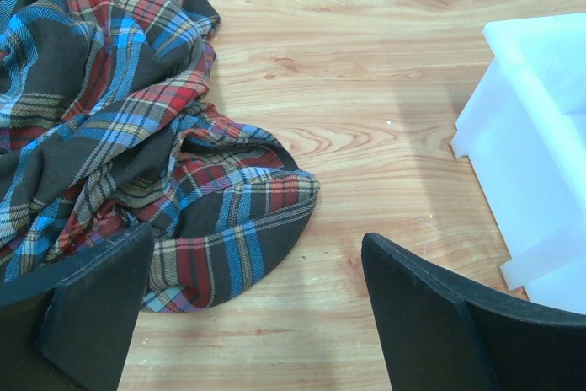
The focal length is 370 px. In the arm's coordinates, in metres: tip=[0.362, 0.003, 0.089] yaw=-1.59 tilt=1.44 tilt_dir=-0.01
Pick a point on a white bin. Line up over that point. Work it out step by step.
White bin: at (531, 137)
Going straight down, the gripper lands at: (269, 293)
Error right in the image ≈ 0.136 m
Error up in the image ≈ 0.059 m
Image right, in the arm's axes = (cos(yaw), sin(yaw)) = (cos(-1.59), sin(-1.59)) = (-0.019, -1.000)
Image up, in the arm's axes = (-sin(yaw), cos(yaw)) = (1.000, -0.019)
Move = error right × image right + error up × image up = 0.136 × (-0.019, -1.000) + 0.059 × (1.000, -0.019) = (0.056, -0.137) m
Target = tip + move = (0.362, 0.003) + (0.056, -0.137) = (0.418, -0.134) m
Distance to move = √(0.056² + (-0.137)²) = 0.148 m
Already lined up (within 0.02 m)? 0.148 ≥ 0.02, so no
